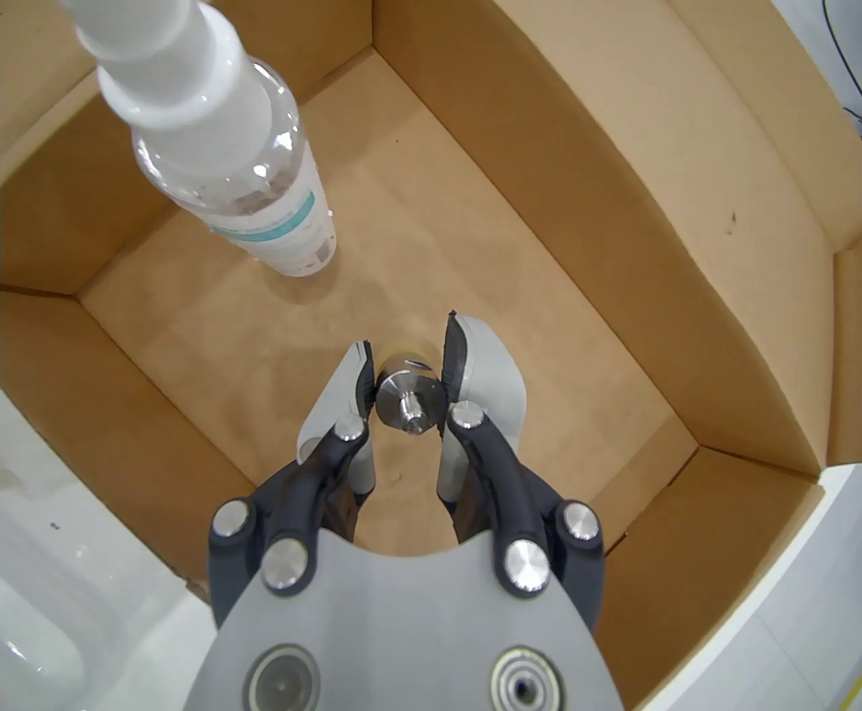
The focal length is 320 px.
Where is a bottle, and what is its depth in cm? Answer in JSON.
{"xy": [229, 168], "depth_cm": 6.9}
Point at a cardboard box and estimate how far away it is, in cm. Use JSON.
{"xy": [606, 236], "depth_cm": 14.5}
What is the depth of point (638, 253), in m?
0.138
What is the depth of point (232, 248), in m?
0.159
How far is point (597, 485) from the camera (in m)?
0.188
